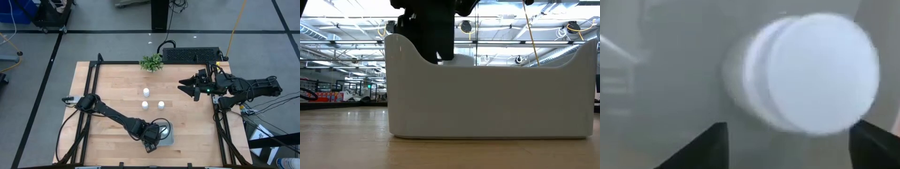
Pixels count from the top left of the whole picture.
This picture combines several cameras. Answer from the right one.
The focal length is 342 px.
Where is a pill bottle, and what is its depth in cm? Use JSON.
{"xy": [803, 76], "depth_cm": 9.5}
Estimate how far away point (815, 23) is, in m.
0.094
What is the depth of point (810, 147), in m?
0.170
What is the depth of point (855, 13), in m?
0.167
